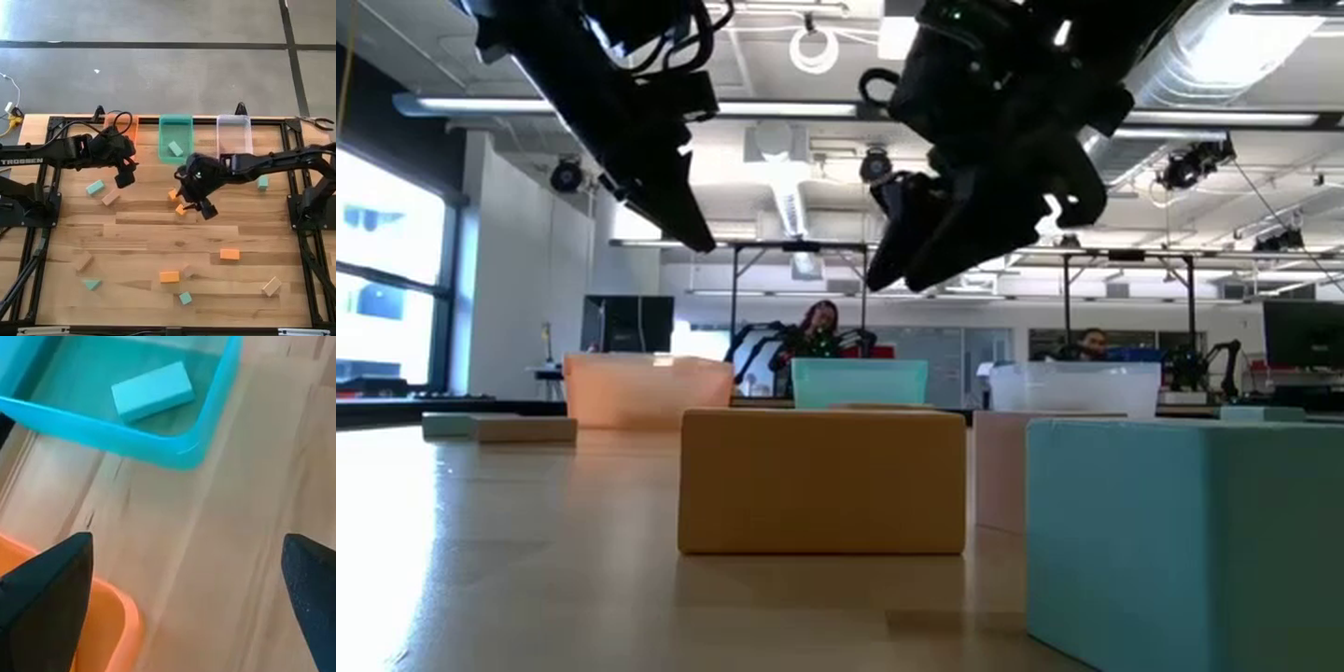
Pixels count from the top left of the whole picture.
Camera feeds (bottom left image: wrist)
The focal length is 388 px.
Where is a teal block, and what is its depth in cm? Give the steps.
Location: (152, 390)
Endpoints: (115, 405), (189, 379)
Size in pixels = sqrt((189 - 115)^2 + (405 - 379)^2) = 78 px
Actual size ≈ 6.1 cm
Depth = focal length * actual size / size in pixels = 388 * 6.1 / 78 = 30.3 cm
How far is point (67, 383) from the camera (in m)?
0.346
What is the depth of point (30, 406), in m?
0.260
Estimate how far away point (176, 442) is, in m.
0.232
